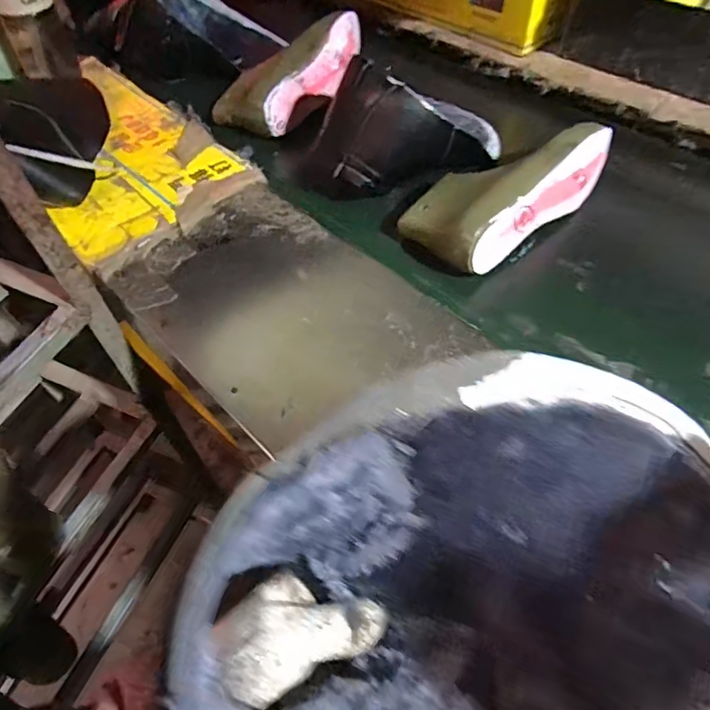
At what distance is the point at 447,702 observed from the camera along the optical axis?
0.24 meters

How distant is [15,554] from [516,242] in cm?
63.4

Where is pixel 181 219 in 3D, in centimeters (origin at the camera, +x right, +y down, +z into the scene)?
(-19.2, -14.9, 55.1)

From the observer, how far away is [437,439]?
0.785 feet

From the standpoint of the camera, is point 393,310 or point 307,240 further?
point 307,240

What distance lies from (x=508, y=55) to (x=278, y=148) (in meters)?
0.39

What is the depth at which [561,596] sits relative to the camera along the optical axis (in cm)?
24.0

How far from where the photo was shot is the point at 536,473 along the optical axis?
0.24 m

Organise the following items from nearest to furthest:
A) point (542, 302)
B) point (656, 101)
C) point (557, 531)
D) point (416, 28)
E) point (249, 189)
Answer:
point (557, 531) < point (542, 302) < point (249, 189) < point (656, 101) < point (416, 28)

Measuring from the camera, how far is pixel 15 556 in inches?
20.67

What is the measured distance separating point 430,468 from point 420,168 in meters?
0.44

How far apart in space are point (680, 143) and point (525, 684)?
0.69m

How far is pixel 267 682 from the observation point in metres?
0.26

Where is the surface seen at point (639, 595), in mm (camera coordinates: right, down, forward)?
(131, 111, 229)

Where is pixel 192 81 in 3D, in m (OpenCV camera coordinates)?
(-0.253, -0.425, 0.781)

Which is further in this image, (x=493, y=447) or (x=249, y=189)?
(x=249, y=189)

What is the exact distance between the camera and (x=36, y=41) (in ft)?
2.26

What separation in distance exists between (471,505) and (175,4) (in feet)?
3.09

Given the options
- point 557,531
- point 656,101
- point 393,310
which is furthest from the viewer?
point 656,101

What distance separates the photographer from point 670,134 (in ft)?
2.17

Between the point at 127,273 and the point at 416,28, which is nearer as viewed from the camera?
the point at 127,273

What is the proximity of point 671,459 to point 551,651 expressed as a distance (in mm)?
107

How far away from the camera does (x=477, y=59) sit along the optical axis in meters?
0.79
